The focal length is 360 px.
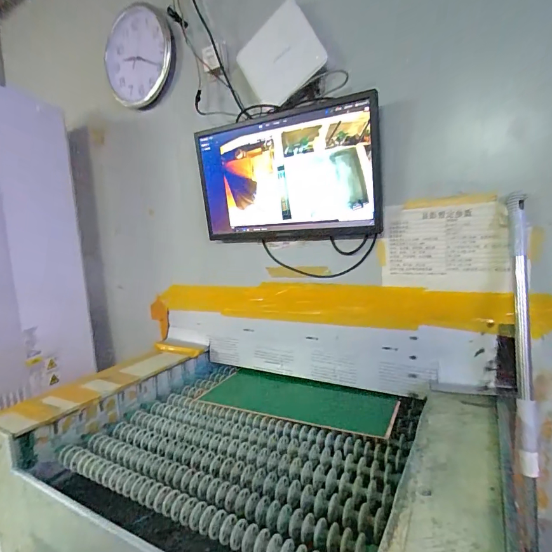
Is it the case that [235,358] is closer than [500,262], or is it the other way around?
[500,262]

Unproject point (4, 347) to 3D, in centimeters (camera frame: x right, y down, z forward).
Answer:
(-77.1, 20.4, 101.1)

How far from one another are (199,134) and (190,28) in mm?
233

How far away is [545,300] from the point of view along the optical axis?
70.3cm

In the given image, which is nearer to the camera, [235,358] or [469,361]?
[469,361]

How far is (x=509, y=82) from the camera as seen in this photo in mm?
672

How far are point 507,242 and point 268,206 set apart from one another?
0.546 m

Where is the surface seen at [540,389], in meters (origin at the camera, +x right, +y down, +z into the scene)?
(0.543, 0.233, 0.728)

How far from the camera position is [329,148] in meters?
0.805

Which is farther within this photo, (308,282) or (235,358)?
(235,358)

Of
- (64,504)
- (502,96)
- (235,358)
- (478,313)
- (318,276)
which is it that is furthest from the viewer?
(235,358)

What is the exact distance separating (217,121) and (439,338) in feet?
2.536

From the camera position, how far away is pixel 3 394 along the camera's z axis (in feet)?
3.291

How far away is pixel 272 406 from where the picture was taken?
950 mm

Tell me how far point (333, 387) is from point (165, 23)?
1.031 m

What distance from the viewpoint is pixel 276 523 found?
0.535 metres

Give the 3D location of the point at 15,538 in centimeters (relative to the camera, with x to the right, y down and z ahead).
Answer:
(-51.7, 52.1, 70.3)

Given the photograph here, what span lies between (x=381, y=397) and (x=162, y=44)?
1062mm

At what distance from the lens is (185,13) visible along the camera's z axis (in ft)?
2.775

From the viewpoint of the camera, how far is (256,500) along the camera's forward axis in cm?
58.8

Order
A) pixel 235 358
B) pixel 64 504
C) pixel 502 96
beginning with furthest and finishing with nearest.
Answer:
pixel 235 358, pixel 502 96, pixel 64 504

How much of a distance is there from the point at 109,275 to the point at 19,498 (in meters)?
0.705

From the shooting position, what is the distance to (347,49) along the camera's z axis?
806mm
